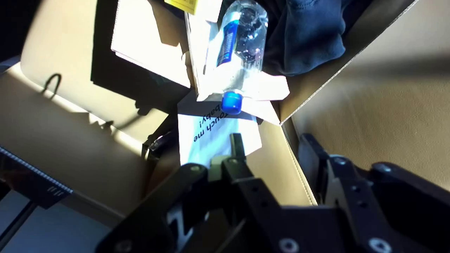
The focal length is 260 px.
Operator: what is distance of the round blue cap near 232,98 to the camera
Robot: 35.7cm.
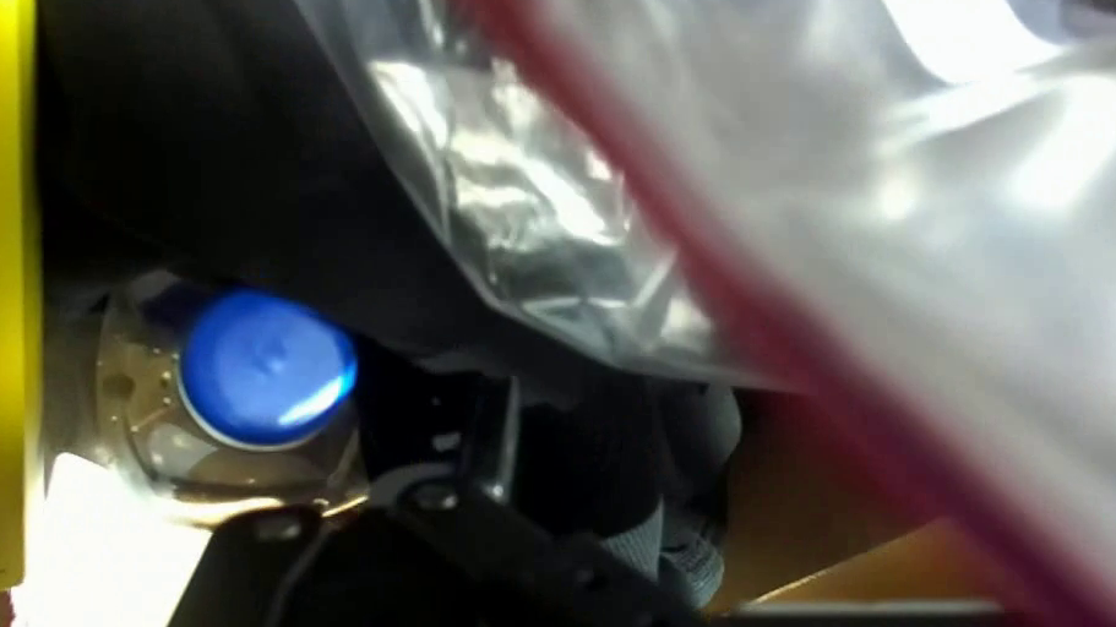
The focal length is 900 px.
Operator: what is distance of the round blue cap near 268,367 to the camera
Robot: 16.6cm.
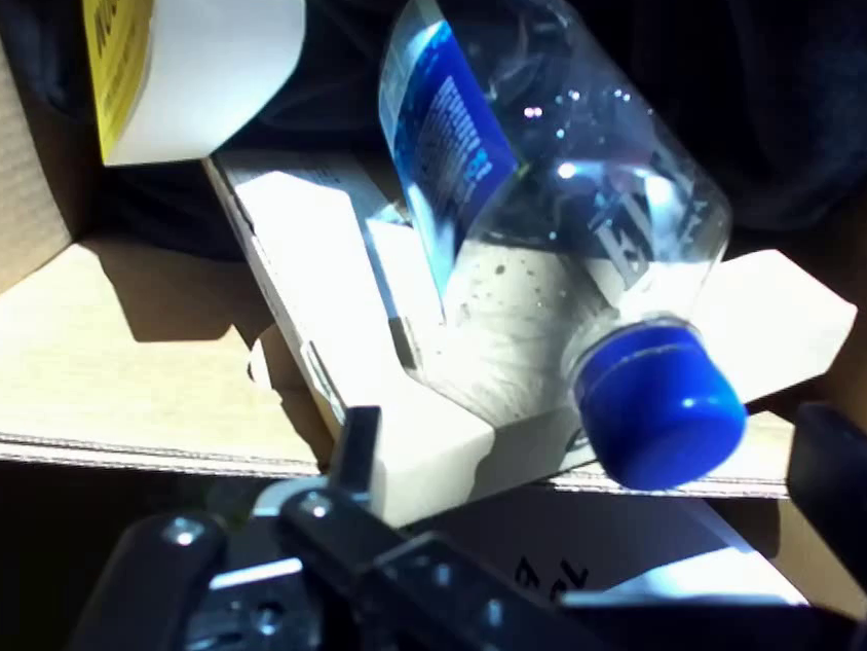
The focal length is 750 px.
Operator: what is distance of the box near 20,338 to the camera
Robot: 25.5cm.
